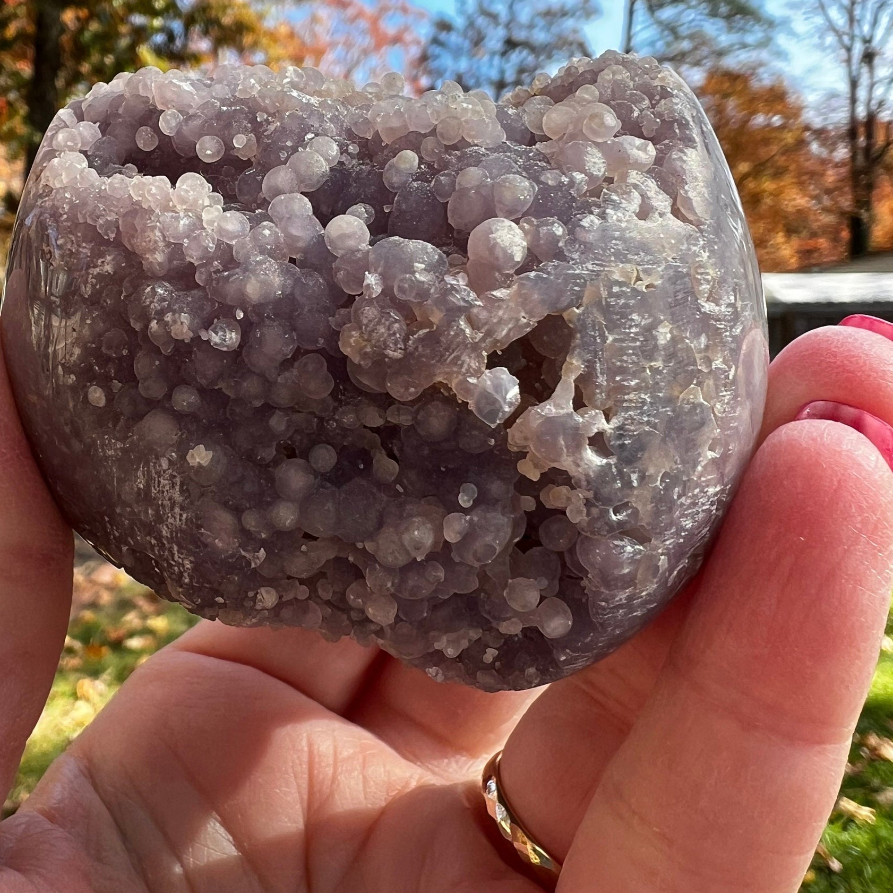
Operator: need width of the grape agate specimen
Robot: Looks like 6.7 centimeters.
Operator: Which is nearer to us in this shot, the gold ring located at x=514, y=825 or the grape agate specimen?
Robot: That would be the grape agate specimen.
